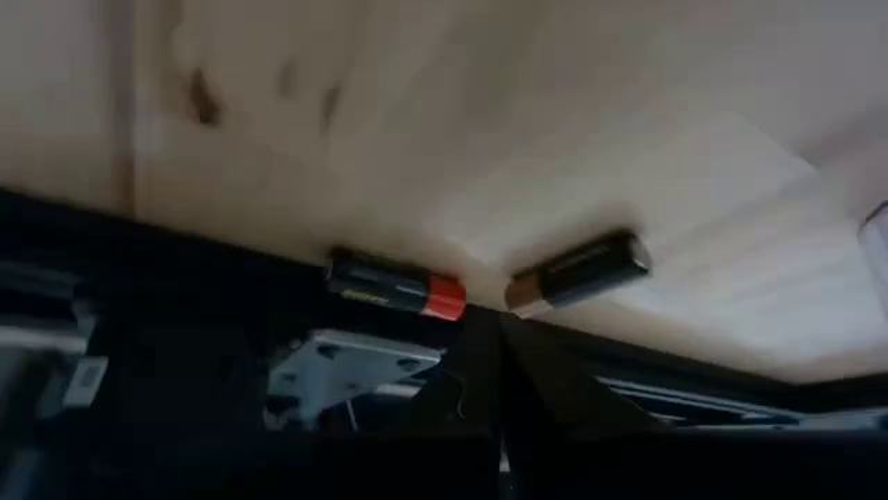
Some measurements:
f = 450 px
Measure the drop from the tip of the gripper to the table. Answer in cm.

3.3

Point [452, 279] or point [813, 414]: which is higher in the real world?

point [813, 414]

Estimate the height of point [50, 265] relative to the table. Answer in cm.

1.5

